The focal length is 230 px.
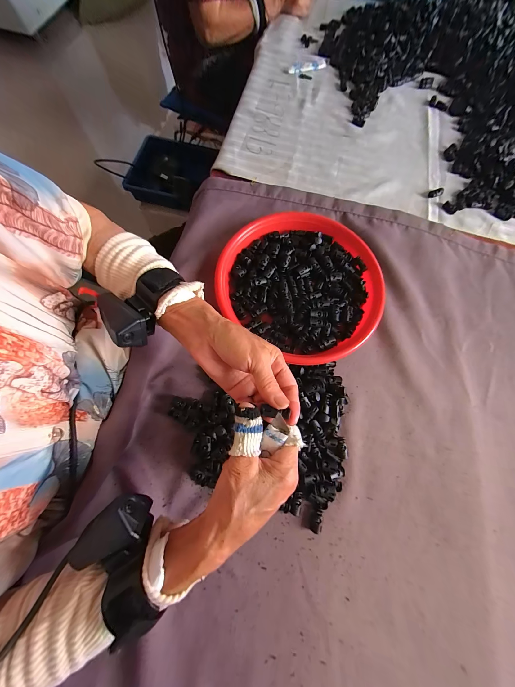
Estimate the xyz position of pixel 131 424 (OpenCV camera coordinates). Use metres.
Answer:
(-0.157, 0.101, 0.292)

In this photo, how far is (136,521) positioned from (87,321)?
240 millimetres

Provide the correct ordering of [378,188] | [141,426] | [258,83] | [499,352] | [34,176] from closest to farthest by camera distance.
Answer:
[34,176] → [141,426] → [499,352] → [378,188] → [258,83]

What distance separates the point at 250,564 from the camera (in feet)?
0.928

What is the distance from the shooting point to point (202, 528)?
18.8cm

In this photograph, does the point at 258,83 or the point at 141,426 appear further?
the point at 258,83

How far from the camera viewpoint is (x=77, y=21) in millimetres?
1384

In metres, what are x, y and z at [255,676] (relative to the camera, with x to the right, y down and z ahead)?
(-0.003, 0.360, 0.254)

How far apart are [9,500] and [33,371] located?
103 mm

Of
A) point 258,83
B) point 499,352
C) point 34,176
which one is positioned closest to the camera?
point 34,176

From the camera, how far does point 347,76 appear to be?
0.558m

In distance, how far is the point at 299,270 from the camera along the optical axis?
0.373m

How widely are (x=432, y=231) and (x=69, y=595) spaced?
2.179 feet

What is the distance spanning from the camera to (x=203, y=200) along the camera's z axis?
431mm

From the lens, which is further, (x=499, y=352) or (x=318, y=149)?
(x=318, y=149)

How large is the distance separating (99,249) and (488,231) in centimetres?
64.6

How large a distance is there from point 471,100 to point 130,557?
992 millimetres

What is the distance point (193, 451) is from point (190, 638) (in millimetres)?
192

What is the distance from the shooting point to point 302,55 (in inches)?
23.39

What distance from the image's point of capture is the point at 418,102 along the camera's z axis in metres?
0.546

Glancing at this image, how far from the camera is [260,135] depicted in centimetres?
48.9

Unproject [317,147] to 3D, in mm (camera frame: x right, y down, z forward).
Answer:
(125, -407, 488)
